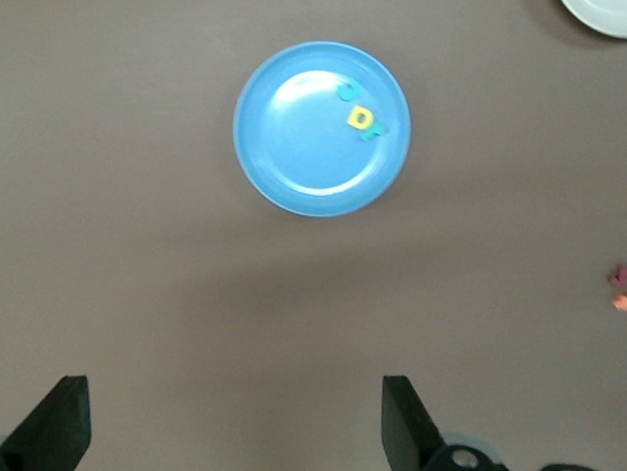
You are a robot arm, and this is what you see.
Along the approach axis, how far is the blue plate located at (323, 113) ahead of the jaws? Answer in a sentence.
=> Moving straight along its axis, the tool tip reaches the level of the blue plate located at (323, 113) after 42.4 cm.
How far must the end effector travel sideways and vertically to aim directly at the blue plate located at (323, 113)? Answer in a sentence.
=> Lining up the fingers on the blue plate located at (323, 113) means moving them 7.2 cm right and 12.5 cm up.
